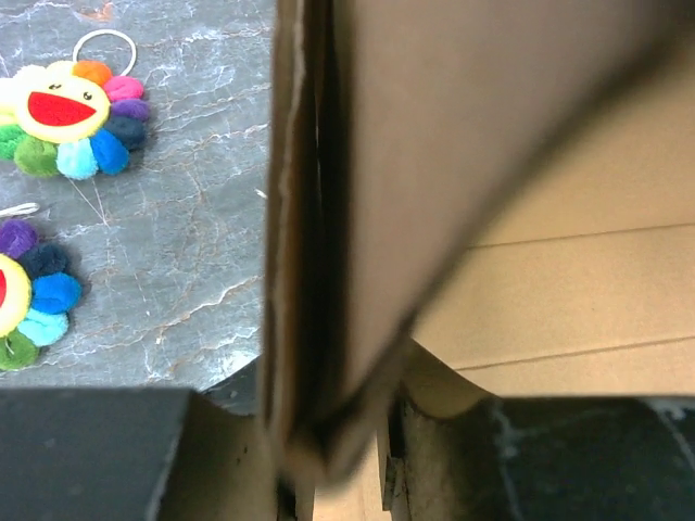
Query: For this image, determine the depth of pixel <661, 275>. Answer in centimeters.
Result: 22.2 cm
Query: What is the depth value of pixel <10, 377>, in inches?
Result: 7.6 in
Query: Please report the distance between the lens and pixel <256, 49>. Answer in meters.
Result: 0.234 m
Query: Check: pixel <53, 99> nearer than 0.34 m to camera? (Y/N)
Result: Y
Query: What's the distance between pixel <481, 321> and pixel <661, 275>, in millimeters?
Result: 102 mm
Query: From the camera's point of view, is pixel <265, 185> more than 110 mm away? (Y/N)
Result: Y
